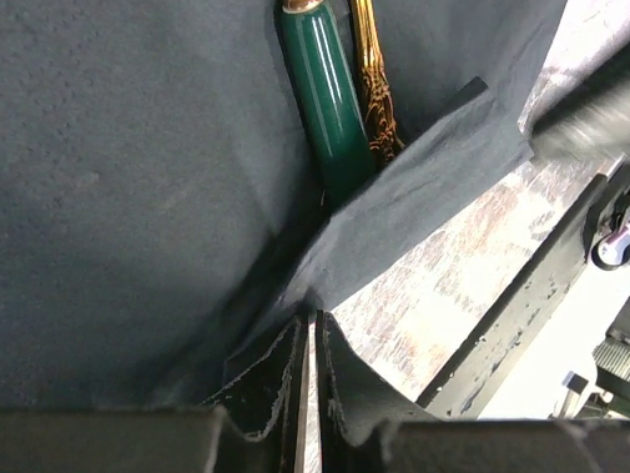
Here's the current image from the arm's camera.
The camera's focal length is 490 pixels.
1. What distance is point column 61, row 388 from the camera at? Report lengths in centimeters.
About 10.0 cm.
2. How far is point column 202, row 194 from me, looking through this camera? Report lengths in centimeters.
Approximately 10.6 cm.
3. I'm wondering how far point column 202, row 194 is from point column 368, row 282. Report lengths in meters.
Approximately 0.076 m.
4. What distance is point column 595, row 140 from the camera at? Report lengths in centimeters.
14.6 cm, roughly.
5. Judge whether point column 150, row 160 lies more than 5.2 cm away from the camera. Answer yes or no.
yes
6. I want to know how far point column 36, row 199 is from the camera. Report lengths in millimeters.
It's about 82 mm away.
